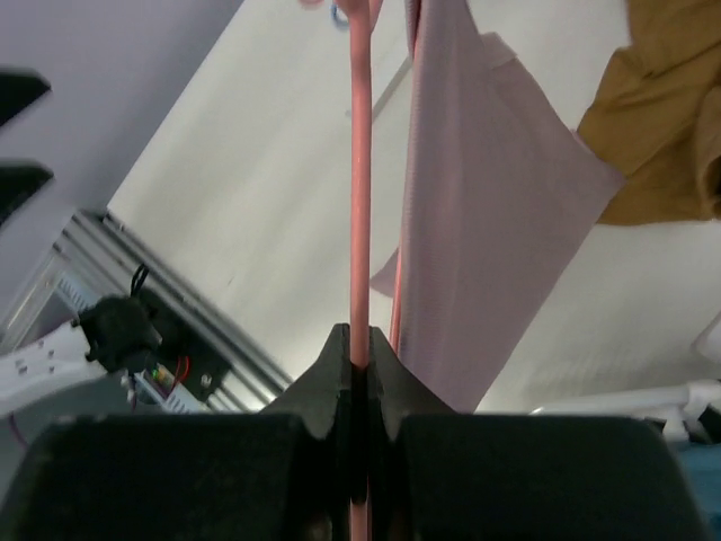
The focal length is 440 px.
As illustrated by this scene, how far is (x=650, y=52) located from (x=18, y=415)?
105.5cm

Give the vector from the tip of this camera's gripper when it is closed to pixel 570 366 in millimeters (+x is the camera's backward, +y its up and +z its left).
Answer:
(-347, -84, -235)

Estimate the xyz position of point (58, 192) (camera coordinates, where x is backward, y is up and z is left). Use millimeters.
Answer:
(-711, 136, 500)

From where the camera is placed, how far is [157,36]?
68.6 cm

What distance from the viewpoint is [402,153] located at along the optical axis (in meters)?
0.596

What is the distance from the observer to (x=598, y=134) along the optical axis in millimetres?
517

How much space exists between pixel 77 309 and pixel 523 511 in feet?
2.771

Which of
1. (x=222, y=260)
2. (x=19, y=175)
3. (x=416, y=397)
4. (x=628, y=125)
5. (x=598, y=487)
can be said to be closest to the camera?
(x=598, y=487)

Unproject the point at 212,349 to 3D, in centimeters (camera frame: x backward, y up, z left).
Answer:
(-62.9, -10.6, 21.8)

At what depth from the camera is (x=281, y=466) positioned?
33 mm

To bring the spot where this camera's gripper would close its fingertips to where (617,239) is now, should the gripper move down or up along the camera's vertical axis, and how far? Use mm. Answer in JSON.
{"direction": "up", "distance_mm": 61}

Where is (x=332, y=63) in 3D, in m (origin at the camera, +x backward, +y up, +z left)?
(-0.648, 0.312, 0.047)

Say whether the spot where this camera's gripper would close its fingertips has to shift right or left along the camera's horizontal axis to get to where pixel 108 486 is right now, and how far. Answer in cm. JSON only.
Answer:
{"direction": "left", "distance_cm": 1.6}

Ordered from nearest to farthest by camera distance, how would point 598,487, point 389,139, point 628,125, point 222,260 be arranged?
point 598,487
point 628,125
point 389,139
point 222,260

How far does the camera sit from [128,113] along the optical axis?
0.724 meters

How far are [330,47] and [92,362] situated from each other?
533 mm

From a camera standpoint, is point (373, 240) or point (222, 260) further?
point (222, 260)

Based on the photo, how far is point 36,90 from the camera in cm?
28.1

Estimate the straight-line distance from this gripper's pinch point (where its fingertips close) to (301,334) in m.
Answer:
0.461

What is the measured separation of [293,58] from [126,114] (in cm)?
29.7

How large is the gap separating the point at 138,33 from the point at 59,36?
0.110 meters

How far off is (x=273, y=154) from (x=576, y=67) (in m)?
0.422

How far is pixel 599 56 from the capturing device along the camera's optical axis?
21.17 inches

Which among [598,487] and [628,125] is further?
[628,125]

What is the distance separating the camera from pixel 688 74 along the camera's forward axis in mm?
500

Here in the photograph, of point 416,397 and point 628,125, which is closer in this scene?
point 416,397

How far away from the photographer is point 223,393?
2.022 feet
